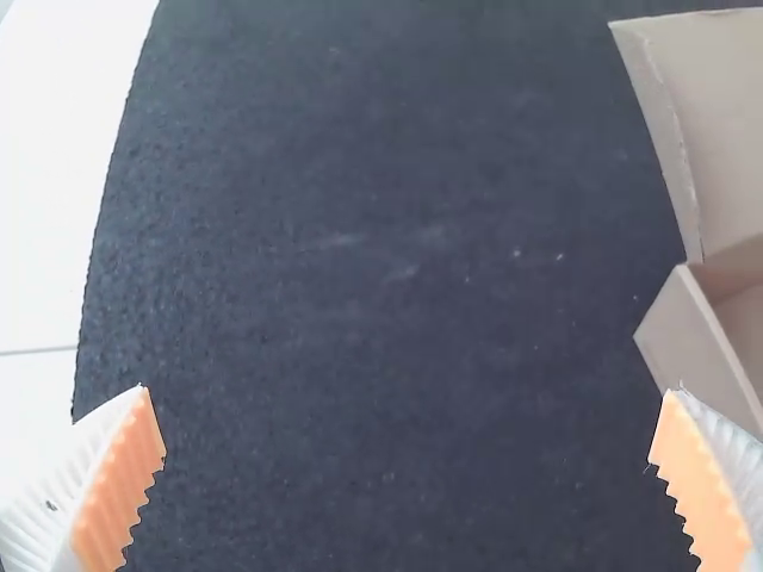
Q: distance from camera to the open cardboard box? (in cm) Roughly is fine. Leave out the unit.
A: 29
